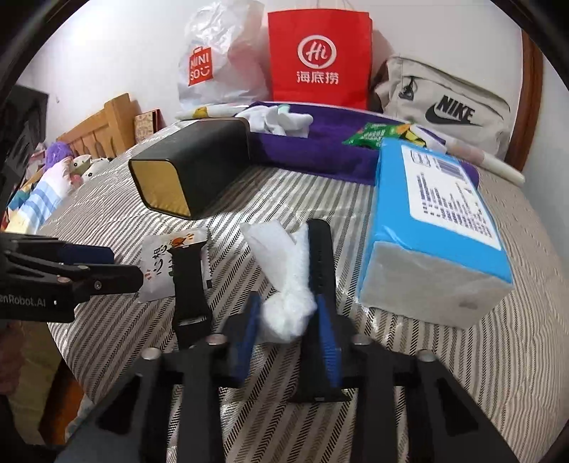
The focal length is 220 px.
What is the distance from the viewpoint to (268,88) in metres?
0.460

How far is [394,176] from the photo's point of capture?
0.126m

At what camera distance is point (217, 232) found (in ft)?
0.585

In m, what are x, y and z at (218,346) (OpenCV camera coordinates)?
(-0.027, 0.039, 0.073)

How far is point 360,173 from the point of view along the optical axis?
0.728 feet

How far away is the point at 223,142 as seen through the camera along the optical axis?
19.2cm

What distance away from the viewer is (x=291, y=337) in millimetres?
106

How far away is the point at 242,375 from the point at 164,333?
0.266 ft

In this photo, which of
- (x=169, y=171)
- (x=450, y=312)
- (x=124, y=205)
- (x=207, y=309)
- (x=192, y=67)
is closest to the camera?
(x=450, y=312)

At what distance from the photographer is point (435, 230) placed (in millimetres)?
89

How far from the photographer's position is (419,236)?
87 mm

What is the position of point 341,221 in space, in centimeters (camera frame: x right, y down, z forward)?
(4.6, -1.7, 18.6)

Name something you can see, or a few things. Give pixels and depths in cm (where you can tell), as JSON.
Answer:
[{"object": "black watch strap", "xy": [320, 256], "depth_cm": 15.4}, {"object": "dark tin", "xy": [189, 167], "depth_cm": 16.2}, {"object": "striped bedspread", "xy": [480, 362]}, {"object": "crumpled white tissue", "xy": [285, 285], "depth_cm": 12.7}, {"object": "purple towel", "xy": [320, 150], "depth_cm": 21.9}]

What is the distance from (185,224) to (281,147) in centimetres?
13.3

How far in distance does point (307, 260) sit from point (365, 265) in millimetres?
40

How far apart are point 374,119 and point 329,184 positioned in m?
0.227

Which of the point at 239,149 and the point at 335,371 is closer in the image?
the point at 335,371

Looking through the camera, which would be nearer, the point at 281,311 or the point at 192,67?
the point at 281,311
